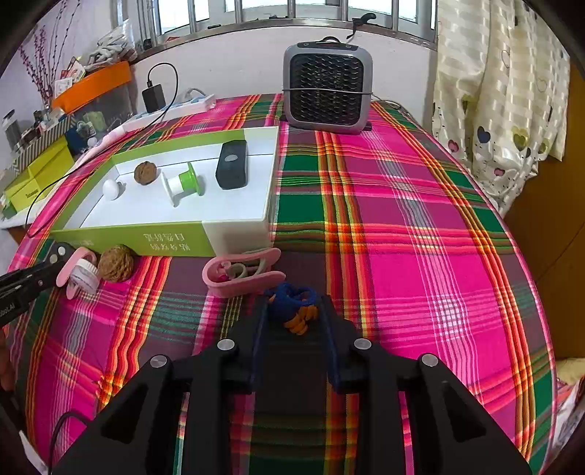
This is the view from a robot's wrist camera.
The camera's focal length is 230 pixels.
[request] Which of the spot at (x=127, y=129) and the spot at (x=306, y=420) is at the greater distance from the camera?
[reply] the spot at (x=127, y=129)
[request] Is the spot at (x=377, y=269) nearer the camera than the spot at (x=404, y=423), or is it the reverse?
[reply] the spot at (x=404, y=423)
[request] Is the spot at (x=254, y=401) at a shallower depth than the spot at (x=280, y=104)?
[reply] yes
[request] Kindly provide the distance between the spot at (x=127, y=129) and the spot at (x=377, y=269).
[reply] 610 mm
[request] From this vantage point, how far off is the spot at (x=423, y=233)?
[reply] 162 mm
